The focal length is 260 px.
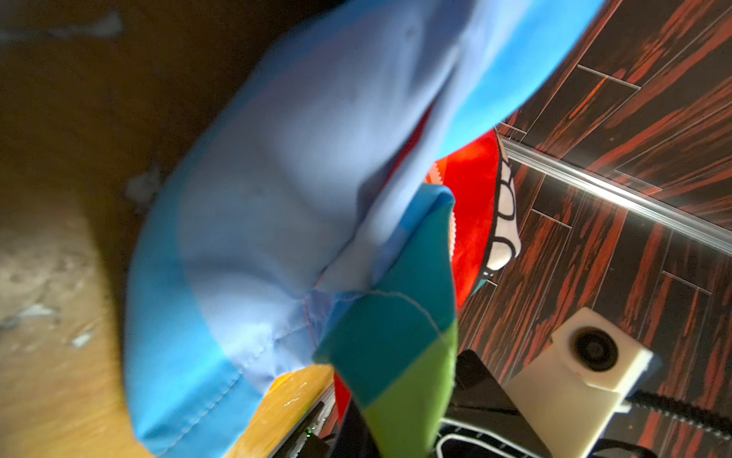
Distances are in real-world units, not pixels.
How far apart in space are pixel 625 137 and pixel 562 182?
0.189 metres

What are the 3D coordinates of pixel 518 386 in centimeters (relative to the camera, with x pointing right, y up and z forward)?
(9.3, -9.4, 16.9)

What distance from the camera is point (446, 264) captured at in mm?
69

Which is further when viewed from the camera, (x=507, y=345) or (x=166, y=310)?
(x=507, y=345)

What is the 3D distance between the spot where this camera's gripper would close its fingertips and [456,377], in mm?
109

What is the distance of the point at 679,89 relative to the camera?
16.61 inches

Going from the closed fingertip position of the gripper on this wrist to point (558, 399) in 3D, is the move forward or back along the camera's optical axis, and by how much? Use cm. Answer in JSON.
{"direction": "forward", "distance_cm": 5.7}

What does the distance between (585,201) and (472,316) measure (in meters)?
0.437

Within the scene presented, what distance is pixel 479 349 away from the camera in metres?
0.670

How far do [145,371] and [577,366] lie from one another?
0.200 meters

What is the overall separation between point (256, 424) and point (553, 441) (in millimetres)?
216

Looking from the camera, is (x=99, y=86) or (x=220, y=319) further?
(x=220, y=319)

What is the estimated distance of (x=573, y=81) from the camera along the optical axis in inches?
19.91

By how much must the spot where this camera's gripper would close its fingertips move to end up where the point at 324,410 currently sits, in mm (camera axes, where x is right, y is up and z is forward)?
(-14, 7, -25)

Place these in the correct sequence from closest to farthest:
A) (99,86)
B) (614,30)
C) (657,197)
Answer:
(99,86), (614,30), (657,197)

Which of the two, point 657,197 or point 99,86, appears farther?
point 657,197

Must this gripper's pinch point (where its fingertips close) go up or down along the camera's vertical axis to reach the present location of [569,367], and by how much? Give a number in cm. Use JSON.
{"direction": "down", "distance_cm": 2.2}

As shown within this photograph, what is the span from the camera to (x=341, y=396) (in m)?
0.081

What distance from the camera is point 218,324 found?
0.088 metres

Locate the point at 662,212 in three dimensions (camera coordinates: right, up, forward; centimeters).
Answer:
(73.7, 5.4, 66.3)

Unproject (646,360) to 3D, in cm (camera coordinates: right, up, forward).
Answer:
(13.7, -6.0, 13.0)

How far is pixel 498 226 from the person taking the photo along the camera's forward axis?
0.160 meters

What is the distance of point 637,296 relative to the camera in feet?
2.127

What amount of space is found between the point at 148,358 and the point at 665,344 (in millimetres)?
964

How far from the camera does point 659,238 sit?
673mm

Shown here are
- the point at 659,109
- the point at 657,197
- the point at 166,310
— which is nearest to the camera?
the point at 166,310
